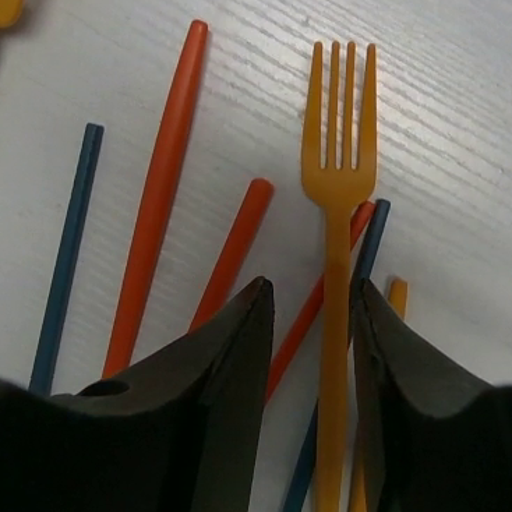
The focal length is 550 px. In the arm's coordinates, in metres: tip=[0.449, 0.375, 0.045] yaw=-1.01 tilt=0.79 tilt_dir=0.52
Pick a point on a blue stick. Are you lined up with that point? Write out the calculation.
Blue stick: pixel (70, 251)
Going straight down, the gripper lands at: (312, 275)
Gap right in the picture ≈ -0.073 m
Gap up in the picture ≈ 0.007 m
Picture right, in the arm's axes = (cos(yaw), sin(yaw)) = (cos(-1.01), sin(-1.01)) = (0.532, -0.847)
Picture up, in the arm's axes = (-sin(yaw), cos(yaw)) = (0.847, 0.532)
Move = gap right * picture right + gap up * picture up = -0.073 * (0.532, -0.847) + 0.007 * (0.847, 0.532) = (-0.033, 0.066) m
New position = tip + move = (0.449, 0.375) + (-0.033, 0.066) = (0.416, 0.441) m
Distance to move = sqrt((-0.033)^2 + 0.066^2) = 0.074 m
Lined up (within 0.02 m)? 0.074 >= 0.02, so no
